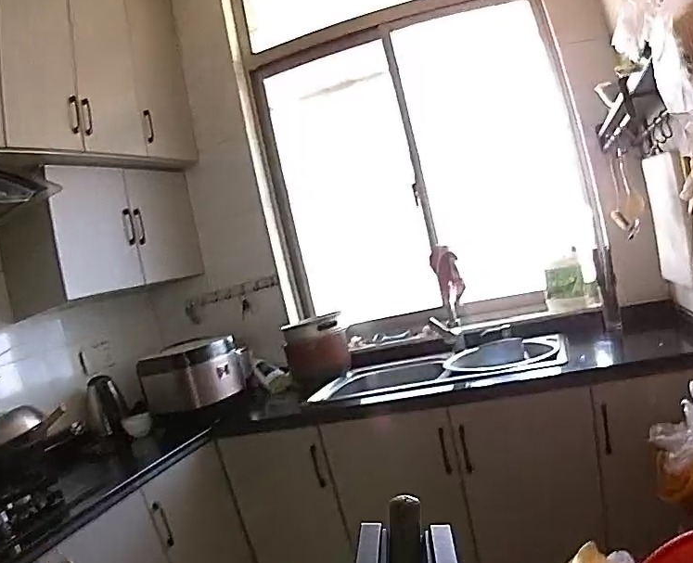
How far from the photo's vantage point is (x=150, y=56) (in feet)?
6.588

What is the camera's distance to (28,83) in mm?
1413

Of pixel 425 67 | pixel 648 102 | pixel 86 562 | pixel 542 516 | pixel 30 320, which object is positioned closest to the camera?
pixel 86 562

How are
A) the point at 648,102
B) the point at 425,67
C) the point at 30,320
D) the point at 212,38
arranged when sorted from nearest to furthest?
1. the point at 648,102
2. the point at 30,320
3. the point at 425,67
4. the point at 212,38

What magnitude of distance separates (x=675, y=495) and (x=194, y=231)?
1.912 metres

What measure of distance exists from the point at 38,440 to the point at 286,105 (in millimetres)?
1548

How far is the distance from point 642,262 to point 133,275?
166.4 cm

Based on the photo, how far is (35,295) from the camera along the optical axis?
1600 mm

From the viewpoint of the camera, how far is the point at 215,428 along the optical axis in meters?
1.656

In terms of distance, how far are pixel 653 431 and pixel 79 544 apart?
1.314 metres

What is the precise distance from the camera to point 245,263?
2190 millimetres

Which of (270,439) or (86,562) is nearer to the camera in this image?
(86,562)

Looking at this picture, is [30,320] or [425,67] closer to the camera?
[30,320]

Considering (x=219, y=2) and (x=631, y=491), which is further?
(x=219, y=2)

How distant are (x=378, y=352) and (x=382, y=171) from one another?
674mm

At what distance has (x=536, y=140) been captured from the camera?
1.884 meters

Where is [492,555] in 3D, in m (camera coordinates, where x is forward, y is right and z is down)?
(1.401, 0.399, 0.746)

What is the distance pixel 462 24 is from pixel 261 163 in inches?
36.35

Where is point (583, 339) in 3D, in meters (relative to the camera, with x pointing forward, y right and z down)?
(1.568, 0.692, 0.155)

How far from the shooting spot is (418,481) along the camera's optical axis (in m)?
1.451

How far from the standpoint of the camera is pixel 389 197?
2100 mm

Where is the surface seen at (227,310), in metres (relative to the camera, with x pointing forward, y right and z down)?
(2.228, -0.470, 0.105)

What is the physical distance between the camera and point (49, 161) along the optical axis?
5.033 feet
